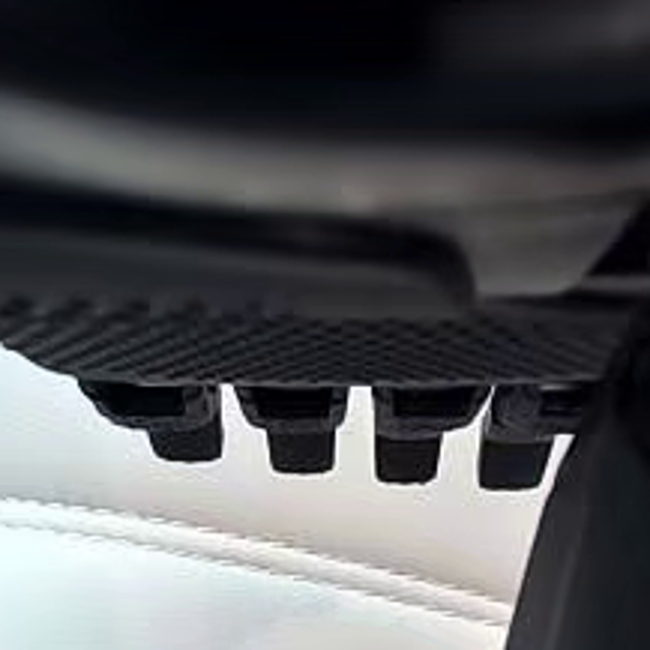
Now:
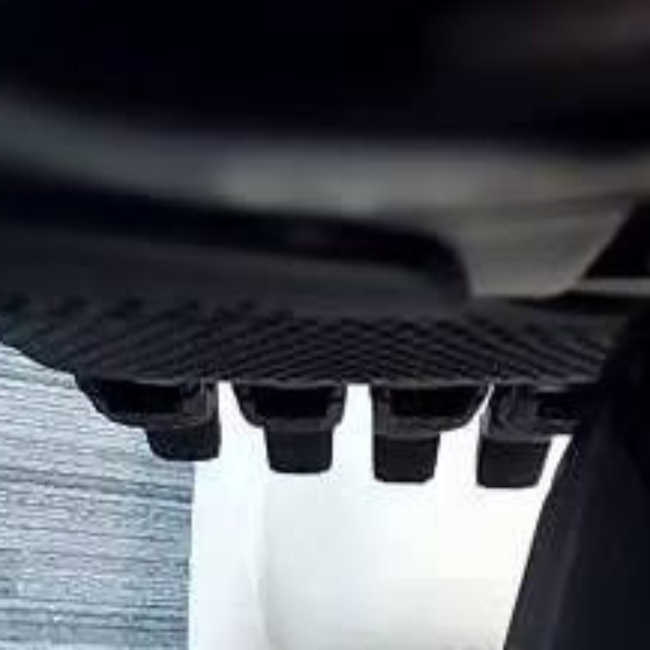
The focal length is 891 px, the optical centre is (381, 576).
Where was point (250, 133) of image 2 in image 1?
on the gripper
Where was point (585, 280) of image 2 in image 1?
on the gripper
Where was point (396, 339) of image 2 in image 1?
on the gripper
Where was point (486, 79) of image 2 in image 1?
on the gripper
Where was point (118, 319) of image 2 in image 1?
on the gripper
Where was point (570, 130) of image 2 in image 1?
on the gripper
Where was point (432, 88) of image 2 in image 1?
on the gripper
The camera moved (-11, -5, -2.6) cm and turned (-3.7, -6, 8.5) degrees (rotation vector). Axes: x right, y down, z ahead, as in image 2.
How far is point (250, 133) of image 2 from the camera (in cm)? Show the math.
Match in image 1: it moves with the camera, so can't triangulate
Depth ≈ 4.2 cm
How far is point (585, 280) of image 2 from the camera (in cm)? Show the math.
Match in image 1: it moves with the camera, so can't triangulate
Depth ≈ 5.0 cm
